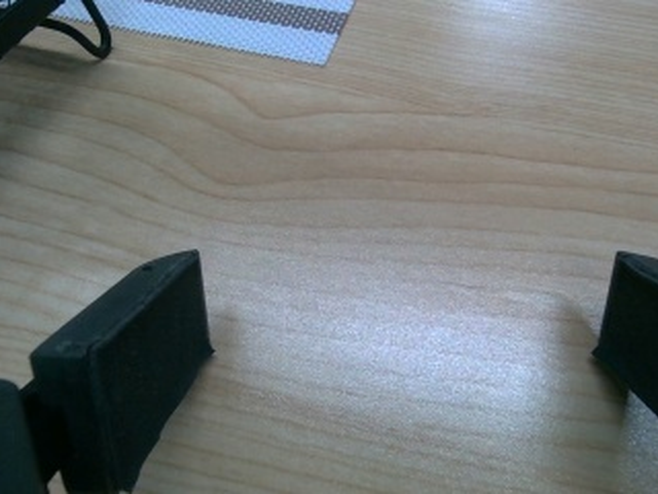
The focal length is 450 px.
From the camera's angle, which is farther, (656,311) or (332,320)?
(332,320)

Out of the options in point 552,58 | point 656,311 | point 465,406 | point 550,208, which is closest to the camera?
point 656,311

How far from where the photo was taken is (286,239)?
0.369ft

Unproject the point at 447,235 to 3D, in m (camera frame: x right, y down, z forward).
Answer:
(0.030, -0.003, 0.110)

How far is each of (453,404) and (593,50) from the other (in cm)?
12.2

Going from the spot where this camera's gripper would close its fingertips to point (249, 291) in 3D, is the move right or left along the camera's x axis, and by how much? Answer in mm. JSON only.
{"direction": "left", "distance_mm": 36}

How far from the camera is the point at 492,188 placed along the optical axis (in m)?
0.12

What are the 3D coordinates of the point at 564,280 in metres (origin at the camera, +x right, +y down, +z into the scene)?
(0.056, 0.008, 0.102)

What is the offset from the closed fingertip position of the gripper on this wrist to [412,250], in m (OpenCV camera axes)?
(0.003, -0.008, -0.003)

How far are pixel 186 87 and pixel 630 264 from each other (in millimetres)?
128

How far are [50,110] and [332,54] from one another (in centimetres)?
8.7

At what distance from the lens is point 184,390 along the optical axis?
0.262 feet

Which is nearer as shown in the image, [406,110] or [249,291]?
[249,291]

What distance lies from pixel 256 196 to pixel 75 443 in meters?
0.07

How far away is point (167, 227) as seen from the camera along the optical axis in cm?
11.7

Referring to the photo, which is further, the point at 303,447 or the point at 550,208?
the point at 550,208

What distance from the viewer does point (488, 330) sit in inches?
3.87

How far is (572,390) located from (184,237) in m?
0.10

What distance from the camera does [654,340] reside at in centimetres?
7.1

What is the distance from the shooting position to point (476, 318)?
100 millimetres

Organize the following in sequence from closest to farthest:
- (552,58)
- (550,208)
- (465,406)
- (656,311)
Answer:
(656,311)
(465,406)
(550,208)
(552,58)

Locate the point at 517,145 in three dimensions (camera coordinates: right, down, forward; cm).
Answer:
(5.3, -2.9, 12.1)

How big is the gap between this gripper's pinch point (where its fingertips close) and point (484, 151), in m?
0.04

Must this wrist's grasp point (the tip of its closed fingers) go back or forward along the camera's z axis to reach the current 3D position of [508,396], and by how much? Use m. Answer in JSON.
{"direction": "back", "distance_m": 0.020}

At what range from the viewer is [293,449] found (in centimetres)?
9.0

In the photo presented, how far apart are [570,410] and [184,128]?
0.401 ft

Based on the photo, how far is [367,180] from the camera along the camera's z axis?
119 mm
